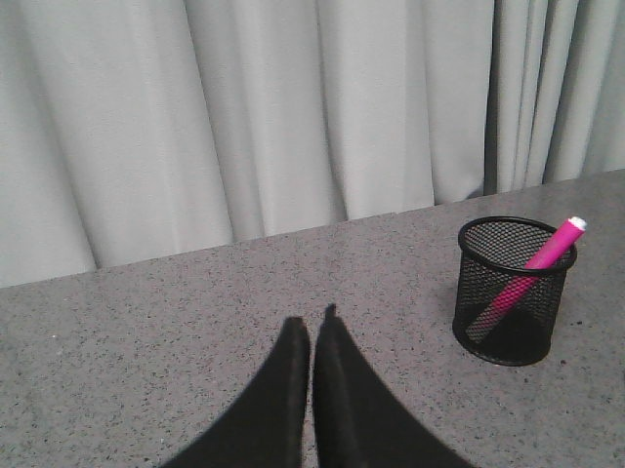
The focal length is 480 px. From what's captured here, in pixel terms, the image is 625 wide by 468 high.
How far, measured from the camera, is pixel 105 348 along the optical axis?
1.440 feet

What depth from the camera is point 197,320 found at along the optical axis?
0.470 m

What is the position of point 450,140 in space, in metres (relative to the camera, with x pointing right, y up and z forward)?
(0.194, 0.104, 0.682)

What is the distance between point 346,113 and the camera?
58.8 centimetres

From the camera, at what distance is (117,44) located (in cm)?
47.9

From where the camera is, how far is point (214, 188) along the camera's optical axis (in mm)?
560

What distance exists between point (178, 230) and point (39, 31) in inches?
9.54

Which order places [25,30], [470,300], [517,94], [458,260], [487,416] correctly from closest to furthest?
1. [487,416]
2. [470,300]
3. [25,30]
4. [458,260]
5. [517,94]

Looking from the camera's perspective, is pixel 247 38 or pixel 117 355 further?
pixel 247 38

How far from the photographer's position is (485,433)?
1.134 ft

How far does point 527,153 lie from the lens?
0.713m

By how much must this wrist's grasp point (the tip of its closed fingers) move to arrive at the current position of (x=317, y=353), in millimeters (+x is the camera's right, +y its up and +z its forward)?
(1, 5, -21)

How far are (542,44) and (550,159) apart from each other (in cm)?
18.3

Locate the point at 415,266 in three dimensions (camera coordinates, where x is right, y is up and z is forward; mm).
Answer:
(115, -58, 538)

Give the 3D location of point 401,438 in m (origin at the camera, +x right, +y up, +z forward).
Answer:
(0.012, -0.031, 0.067)

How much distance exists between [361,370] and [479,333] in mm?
353

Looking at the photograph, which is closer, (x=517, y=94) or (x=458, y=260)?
(x=458, y=260)

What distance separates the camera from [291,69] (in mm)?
531

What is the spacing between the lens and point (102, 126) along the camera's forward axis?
0.519m

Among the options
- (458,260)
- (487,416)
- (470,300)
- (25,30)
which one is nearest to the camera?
(487,416)

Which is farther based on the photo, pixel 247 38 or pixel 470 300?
pixel 247 38

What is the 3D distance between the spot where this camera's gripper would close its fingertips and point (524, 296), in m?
0.299

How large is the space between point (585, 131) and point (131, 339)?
2.212 feet

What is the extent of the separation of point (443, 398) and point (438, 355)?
4.7 cm

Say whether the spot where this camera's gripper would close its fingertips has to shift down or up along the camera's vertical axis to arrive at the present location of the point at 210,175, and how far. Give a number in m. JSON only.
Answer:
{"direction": "up", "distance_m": 0.077}

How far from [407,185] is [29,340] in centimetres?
46.3

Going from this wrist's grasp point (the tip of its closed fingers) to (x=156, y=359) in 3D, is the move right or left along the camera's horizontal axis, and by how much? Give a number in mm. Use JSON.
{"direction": "left", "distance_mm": 136}
